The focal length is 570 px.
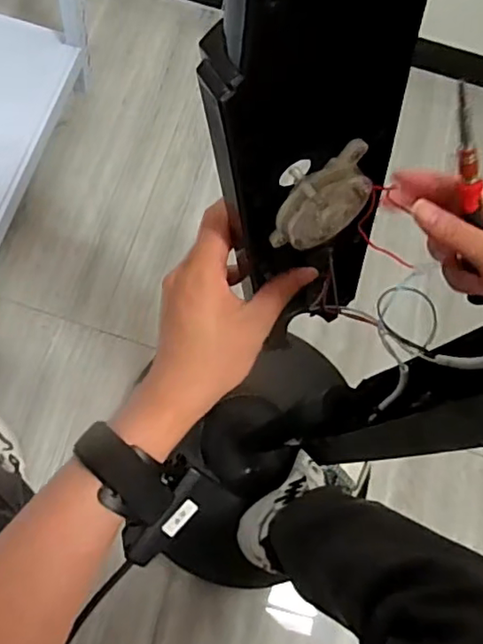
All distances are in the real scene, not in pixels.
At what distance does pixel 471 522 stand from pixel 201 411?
820 mm

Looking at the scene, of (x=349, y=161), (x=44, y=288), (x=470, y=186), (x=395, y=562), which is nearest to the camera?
(x=349, y=161)

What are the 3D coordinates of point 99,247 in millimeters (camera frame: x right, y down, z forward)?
(-268, -142, 1050)

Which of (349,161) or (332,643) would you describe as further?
(332,643)

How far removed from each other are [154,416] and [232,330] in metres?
0.067

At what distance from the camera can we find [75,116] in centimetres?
108.1

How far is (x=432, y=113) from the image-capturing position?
43.4 centimetres

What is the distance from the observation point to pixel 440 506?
3.360 feet

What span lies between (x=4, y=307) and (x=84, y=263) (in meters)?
0.163

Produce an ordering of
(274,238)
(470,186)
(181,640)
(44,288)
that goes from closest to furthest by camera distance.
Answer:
(274,238)
(470,186)
(181,640)
(44,288)

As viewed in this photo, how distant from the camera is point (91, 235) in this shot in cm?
105.6

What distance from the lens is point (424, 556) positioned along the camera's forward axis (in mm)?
604

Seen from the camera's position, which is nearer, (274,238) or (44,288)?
(274,238)

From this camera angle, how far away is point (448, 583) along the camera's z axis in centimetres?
56.0

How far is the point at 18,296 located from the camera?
3.287 ft

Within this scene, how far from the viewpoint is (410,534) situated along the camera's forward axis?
66.7 centimetres

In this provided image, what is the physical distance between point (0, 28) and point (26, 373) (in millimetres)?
682

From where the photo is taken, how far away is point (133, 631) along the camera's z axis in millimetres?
914

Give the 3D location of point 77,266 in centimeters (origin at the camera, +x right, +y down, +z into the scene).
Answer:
(-30.7, -10.6, 103.9)

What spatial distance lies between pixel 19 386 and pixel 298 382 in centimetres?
47.7

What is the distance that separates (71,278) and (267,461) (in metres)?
0.469

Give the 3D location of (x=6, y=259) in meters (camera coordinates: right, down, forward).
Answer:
(-0.435, -0.115, 1.015)

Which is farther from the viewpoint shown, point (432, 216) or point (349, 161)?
point (432, 216)
